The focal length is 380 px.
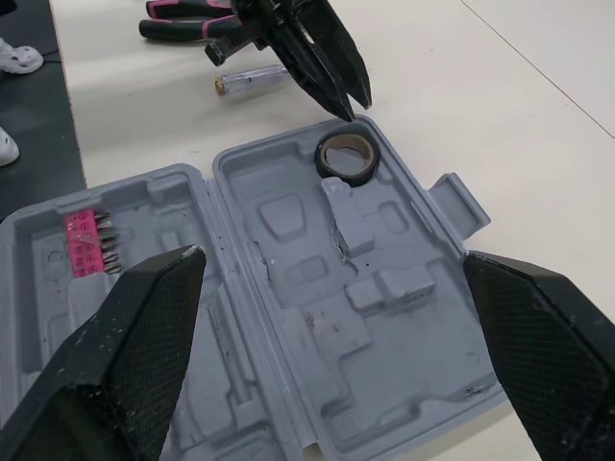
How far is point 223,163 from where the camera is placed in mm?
250

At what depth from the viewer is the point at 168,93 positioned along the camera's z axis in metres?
0.305

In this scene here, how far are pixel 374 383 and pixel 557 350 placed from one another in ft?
0.455

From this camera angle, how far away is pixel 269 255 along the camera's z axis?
0.744 feet

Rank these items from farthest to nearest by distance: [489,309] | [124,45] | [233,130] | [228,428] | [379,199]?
[124,45]
[233,130]
[379,199]
[228,428]
[489,309]

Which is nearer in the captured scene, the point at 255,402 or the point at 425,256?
the point at 255,402

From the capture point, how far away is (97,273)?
20.8cm

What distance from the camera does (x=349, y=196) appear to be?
24.2 centimetres

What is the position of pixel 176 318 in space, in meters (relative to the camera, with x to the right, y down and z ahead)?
(-0.028, 0.018, 0.080)

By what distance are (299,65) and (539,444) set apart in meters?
0.221

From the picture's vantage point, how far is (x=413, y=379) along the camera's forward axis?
7.61 inches

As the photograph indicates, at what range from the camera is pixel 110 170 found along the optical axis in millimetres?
265

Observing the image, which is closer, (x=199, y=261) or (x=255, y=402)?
(x=199, y=261)

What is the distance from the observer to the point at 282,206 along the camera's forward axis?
24.4 centimetres

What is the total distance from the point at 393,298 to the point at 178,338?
5.85 inches

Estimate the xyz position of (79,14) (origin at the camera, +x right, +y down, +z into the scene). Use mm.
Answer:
(-217, -211, 357)

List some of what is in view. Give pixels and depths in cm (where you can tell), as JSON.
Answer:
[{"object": "small clear-handled screwdriver", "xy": [256, 77]}, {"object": "brown cardboard core", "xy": [351, 141], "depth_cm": 26.6}]

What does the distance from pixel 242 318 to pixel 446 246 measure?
126 millimetres
